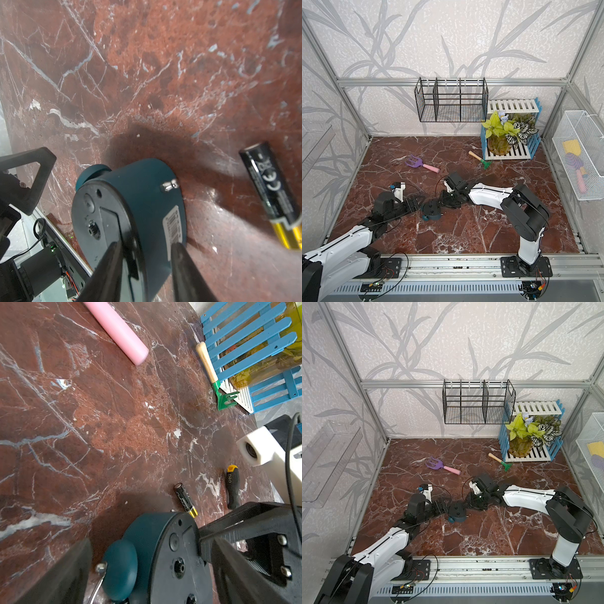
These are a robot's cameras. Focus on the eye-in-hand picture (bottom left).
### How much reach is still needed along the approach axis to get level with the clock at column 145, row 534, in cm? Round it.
3

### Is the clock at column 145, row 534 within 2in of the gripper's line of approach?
Yes.

